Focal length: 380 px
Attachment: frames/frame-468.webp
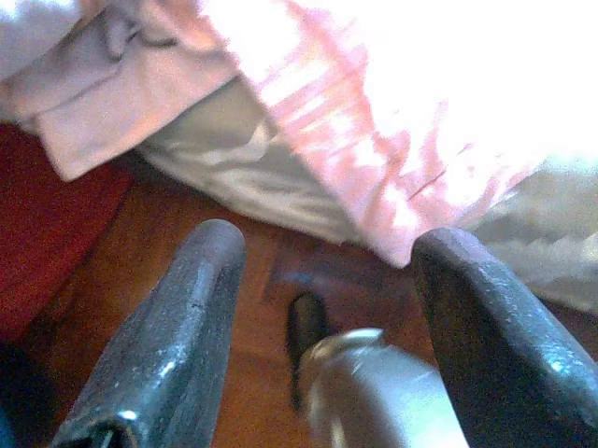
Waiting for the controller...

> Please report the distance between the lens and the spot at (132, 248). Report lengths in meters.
Close to 0.641 metres.
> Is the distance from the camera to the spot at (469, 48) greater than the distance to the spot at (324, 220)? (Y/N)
N.
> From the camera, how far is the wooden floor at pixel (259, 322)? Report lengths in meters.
That's 0.645 metres.
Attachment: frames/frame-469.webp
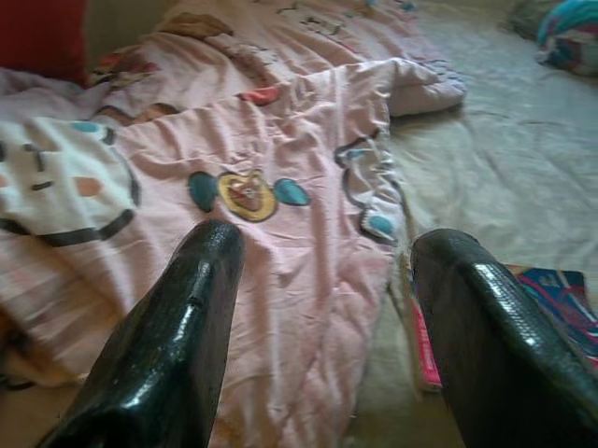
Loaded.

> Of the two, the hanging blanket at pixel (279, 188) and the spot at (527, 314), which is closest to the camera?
The spot at (527, 314) is closest.
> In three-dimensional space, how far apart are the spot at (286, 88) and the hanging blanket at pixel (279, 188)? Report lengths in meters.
That's roughly 0.194 metres.
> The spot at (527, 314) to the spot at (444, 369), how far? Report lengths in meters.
It's about 0.029 metres.
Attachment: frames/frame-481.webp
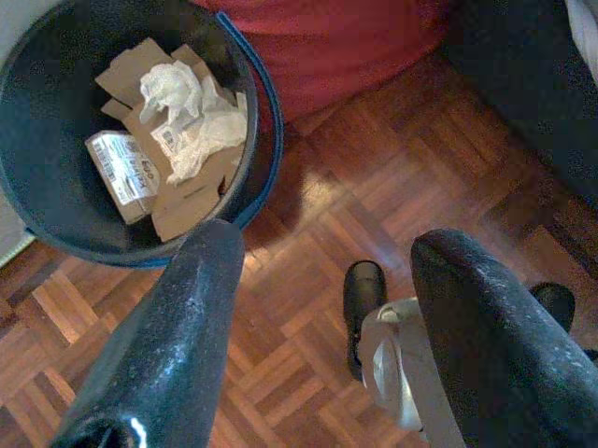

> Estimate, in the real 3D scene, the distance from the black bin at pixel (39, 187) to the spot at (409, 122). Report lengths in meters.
About 0.545 metres.
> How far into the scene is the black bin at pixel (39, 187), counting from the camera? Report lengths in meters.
Somewhere near 0.434 metres.
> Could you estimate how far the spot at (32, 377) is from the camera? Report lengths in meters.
Around 0.685 metres.
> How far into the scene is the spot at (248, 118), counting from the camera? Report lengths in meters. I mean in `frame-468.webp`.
About 0.260 metres.
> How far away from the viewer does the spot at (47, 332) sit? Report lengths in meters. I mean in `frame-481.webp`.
I'd say 0.685 metres.
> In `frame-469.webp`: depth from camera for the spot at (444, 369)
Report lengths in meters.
Close to 0.084 metres.
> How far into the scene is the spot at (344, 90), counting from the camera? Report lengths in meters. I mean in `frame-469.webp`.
0.581 metres.
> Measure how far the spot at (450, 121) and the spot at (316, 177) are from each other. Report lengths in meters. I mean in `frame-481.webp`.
approx 0.243 metres
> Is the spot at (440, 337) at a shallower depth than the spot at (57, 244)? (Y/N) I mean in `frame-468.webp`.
Y.
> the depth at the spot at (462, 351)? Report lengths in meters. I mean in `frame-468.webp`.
0.076 metres from the camera.
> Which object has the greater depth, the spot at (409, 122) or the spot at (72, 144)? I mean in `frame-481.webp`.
The more distant is the spot at (409, 122).
